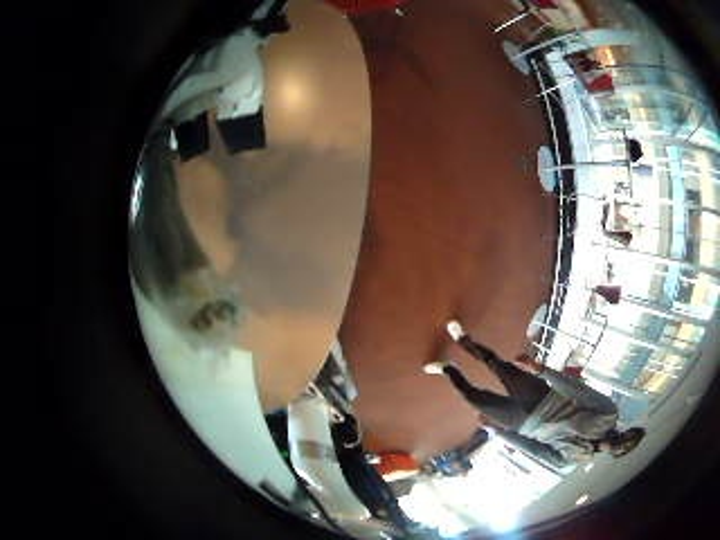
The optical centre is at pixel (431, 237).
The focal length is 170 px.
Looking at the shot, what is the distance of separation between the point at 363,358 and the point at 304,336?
1094mm

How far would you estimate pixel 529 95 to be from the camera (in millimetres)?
1578

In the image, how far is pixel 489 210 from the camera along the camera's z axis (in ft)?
4.483

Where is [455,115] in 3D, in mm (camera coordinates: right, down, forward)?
(174, -916, 1087)

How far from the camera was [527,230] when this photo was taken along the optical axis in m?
1.726

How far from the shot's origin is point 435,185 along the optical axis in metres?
1.084

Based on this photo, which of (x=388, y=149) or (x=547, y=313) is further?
(x=547, y=313)

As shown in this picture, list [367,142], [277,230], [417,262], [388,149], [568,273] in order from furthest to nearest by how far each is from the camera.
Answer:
[568,273]
[417,262]
[388,149]
[367,142]
[277,230]

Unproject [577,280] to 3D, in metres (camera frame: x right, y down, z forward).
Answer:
(2.192, 0.640, 2.007)

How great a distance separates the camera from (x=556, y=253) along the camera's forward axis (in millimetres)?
2297

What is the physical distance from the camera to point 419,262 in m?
1.097

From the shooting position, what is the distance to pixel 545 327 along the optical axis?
2366 millimetres

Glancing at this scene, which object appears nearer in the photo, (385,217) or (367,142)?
(367,142)

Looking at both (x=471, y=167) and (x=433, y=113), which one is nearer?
(x=433, y=113)

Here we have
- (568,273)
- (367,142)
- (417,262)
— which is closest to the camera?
(367,142)

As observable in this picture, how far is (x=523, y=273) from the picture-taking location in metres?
1.795

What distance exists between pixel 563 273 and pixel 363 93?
118.15 inches

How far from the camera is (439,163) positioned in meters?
1.079

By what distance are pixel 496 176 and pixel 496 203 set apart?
0.238m

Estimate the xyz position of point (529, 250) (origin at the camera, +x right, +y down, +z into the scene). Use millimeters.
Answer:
(1142, 152, 1805)

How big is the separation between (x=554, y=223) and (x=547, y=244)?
34.9cm

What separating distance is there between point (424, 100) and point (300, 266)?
1.254 metres

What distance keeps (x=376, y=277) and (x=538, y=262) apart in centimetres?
200.7
